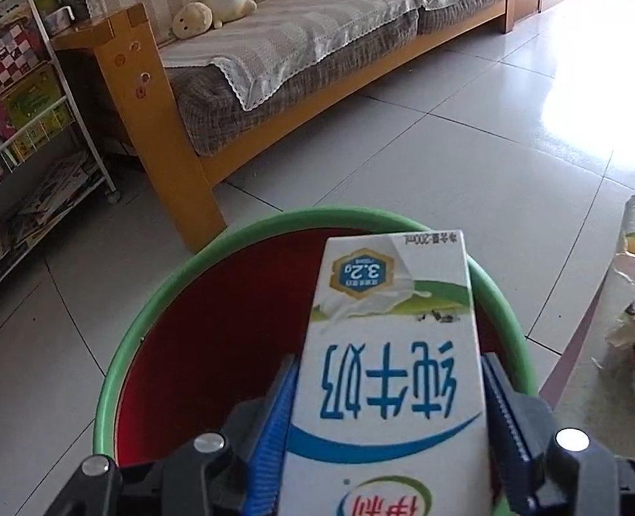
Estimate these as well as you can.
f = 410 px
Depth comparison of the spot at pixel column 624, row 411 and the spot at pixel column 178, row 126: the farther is the spot at pixel column 178, row 126.
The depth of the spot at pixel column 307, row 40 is 85.6 cm.
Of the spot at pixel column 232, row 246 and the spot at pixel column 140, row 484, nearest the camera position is the spot at pixel column 140, row 484.
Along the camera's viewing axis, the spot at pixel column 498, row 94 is 122.0 cm out.
